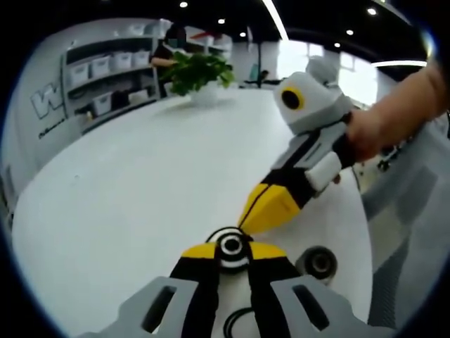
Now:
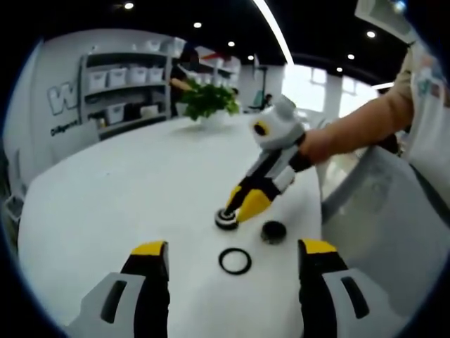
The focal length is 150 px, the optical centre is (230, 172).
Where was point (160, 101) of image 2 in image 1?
[150, 85]
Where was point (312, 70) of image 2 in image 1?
[308, 45]
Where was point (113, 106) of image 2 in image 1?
[100, 97]
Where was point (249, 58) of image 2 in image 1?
[241, 35]
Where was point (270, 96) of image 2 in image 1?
[266, 72]
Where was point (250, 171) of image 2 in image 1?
[279, 162]
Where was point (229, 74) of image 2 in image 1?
[221, 51]
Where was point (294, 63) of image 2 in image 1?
[289, 38]
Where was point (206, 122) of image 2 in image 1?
[196, 97]
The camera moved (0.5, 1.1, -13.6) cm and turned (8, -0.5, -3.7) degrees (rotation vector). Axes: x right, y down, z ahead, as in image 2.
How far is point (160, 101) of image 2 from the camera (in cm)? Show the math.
Match in image 1: (150, 85)
Lens distortion: too large to triangulate
Depth ≈ 248.2 cm
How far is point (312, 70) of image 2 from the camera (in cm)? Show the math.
Match in image 1: (308, 45)
Lens distortion: too large to triangulate
Depth ≈ 353.6 cm
